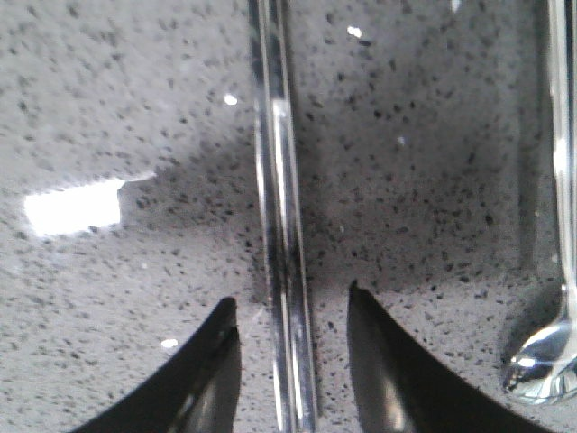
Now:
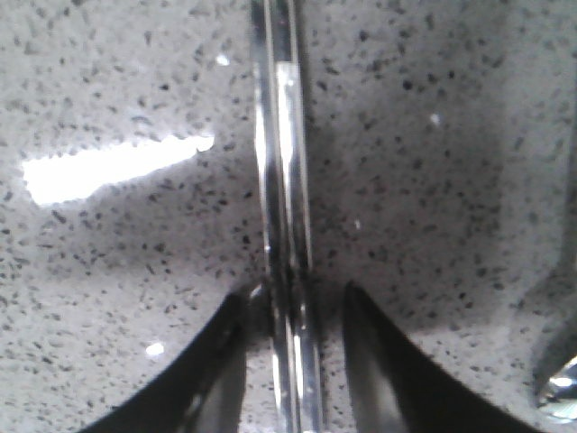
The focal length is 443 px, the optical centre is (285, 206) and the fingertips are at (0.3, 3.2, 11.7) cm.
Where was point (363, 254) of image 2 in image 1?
[348, 254]
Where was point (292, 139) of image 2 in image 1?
[286, 159]
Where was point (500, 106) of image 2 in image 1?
[454, 129]
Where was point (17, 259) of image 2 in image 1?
[55, 265]
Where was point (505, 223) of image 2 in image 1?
[465, 224]
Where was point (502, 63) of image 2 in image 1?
[452, 95]
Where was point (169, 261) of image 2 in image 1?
[183, 263]
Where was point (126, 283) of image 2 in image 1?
[146, 284]
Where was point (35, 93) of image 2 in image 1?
[79, 128]
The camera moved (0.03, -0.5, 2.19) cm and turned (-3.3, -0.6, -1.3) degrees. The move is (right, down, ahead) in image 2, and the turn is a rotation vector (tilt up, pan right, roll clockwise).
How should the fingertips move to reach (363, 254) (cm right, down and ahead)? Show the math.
Same point in image 1: (348, 254)
Lens distortion: small
Without the rotation = (348, 254) rotated by (3.3, 0.6, 1.3) degrees = (352, 230)
Disparity in y = 230 - 254 = -24 px
Pixels from centre = 230 - 206 = 24 px
Depth = (focal length * move down - pixels from centre * move ahead) / disparity = (443 * (-0.5) - 24 * 2.19) / (-24) = (-221.5 - 52.56) / (-24) = -274.06 / (-24) = 11.4 cm
Right of the camera = (x - centre x) * depth / focal length = (363 - 285) * 11.4 / 443 = 2.0 cm
Down from the camera = (y - centre y) * depth / focal length = (254 - 206) * 11.4 / 443 = 1.2 cm
Offset = (right, down, depth) - fingertips = (2.0, 1.2, 11.4) - (0.3, 3.2, 11.7) = (1.7, -2.0, -0.3) cm
Between the fingers? no
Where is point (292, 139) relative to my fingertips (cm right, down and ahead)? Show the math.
Same point in image 1: (286, 159)
Lens distortion: small
Without the rotation = (286, 159) rotated by (3.3, 0.6, 1.3) degrees = (292, 133)
Disparity in y = 133 - 139 = -6 px, too small to triangulate
Depth by eye ≈ 10.2 cm
Right of the camera = (x - centre x) * depth / focal length = (292 - 285) * 10.2 / 443 = 0.2 cm
Down from the camera = (y - centre y) * depth / focal length = (139 - 206) * 10.2 / 443 = -1.5 cm
Offset = (right, down, depth) - fingertips = (0.2, -1.5, 10.2) - (0.3, 3.2, 11.7) = (-0.1, -4.7, -1.5) cm
Between the fingers? no
